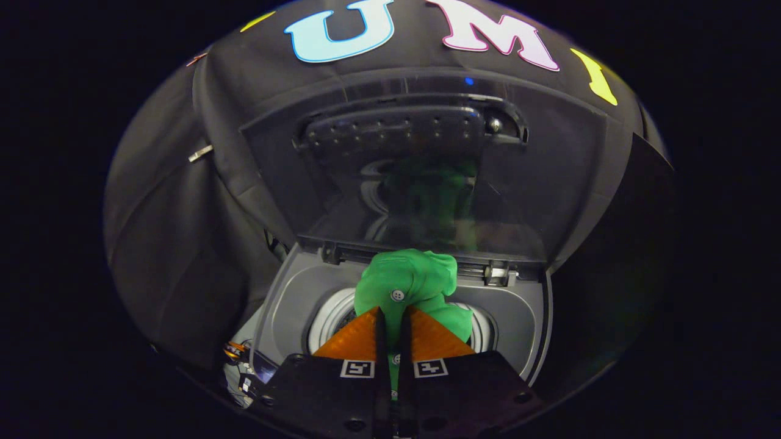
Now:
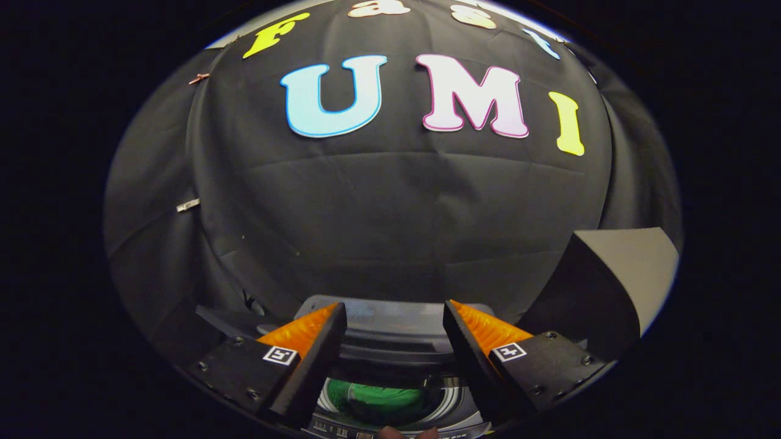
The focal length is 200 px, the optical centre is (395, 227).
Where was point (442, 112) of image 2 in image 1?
[462, 36]
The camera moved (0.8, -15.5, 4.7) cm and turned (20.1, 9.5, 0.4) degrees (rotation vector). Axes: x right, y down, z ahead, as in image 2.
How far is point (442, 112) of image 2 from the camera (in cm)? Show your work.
Same point in image 1: (462, 36)
Lens distortion: too large to triangulate
Depth by eye ≈ 35.6 cm
